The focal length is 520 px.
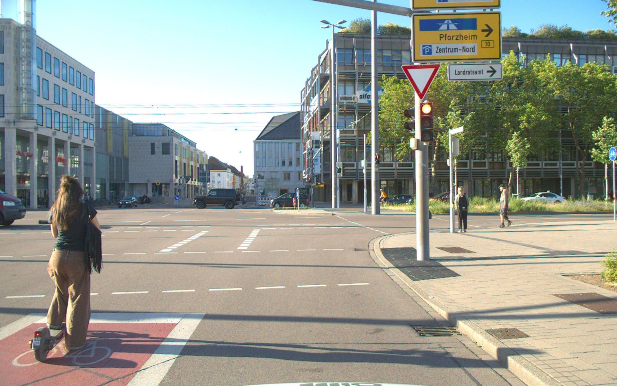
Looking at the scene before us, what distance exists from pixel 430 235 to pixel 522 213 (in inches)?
606

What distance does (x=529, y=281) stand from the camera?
8.22m

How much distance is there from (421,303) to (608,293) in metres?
2.55

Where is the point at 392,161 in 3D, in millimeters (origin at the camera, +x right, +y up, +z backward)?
(10150, 3431, -66522)

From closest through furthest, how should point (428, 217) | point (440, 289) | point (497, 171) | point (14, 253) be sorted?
point (440, 289), point (14, 253), point (428, 217), point (497, 171)

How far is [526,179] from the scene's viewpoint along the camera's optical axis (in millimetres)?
74800

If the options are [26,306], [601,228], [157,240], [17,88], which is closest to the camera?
[26,306]

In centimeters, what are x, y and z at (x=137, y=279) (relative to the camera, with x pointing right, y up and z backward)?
(-299, -144, -878)

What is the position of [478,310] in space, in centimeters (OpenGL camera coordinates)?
(204, -143, -644)

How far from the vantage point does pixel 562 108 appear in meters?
69.1

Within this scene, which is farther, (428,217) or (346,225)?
(428,217)

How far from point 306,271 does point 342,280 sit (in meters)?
1.08

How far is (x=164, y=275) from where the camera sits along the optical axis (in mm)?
9298

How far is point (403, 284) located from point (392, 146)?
60.4 meters

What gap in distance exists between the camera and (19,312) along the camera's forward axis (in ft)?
21.1

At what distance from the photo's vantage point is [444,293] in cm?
766

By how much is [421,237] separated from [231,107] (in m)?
20.9

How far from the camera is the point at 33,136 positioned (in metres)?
65.2

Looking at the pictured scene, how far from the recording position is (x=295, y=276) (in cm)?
924

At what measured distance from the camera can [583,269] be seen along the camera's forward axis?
360 inches

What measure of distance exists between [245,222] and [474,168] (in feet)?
168

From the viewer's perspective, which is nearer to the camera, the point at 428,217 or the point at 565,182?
the point at 428,217

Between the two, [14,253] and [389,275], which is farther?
[14,253]
